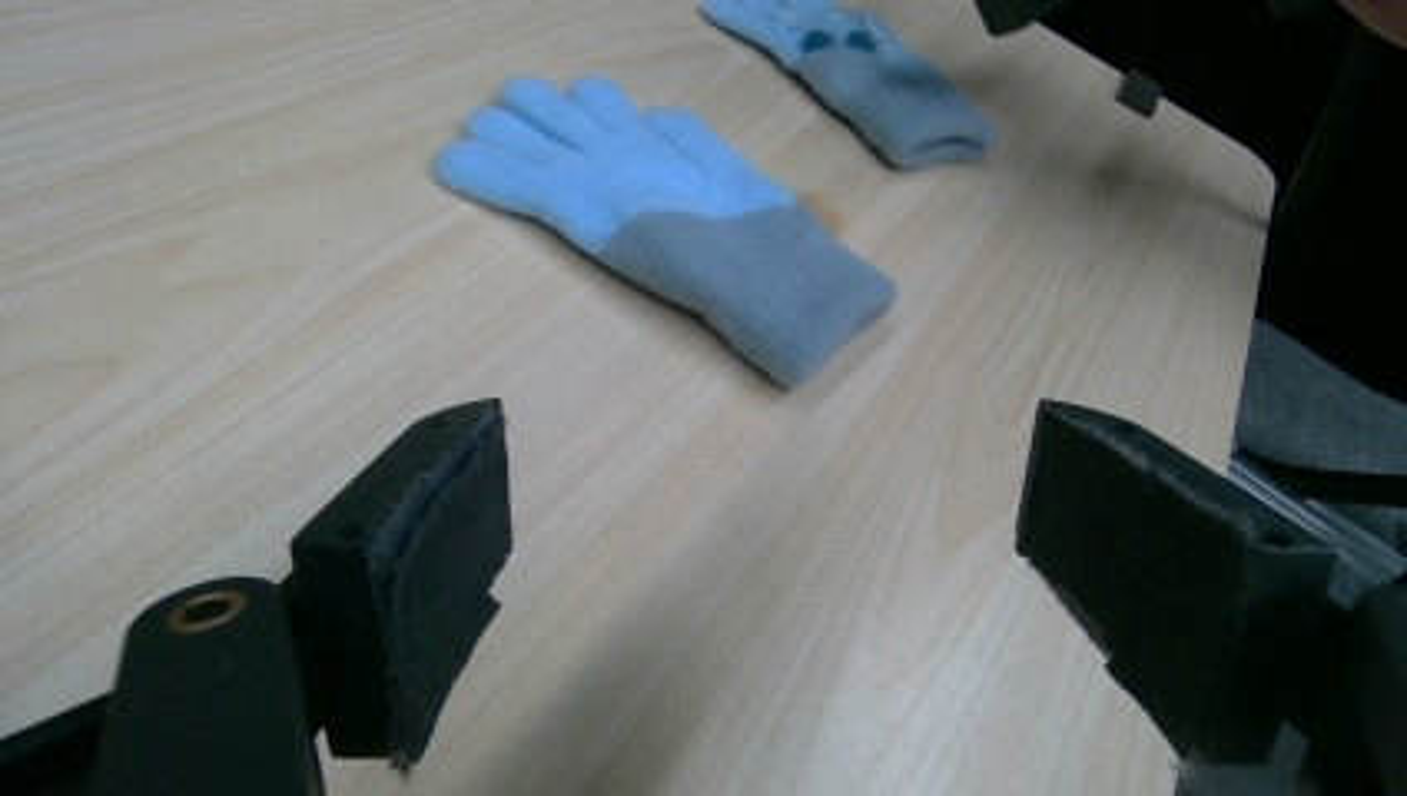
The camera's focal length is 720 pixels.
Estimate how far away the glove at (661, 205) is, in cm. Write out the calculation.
True size ≈ 13.2 cm
Edges: (491, 105), (863, 323)
Size in the image = sqrt((863 - 491)^2 + (323 - 105)^2) = 431 px
Depth = focal length * true size / size in the image = 720 * 13.2 / 431 = 22.1 cm
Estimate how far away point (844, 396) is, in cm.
20.1
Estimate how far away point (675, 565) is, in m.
0.158
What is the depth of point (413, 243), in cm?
19.0
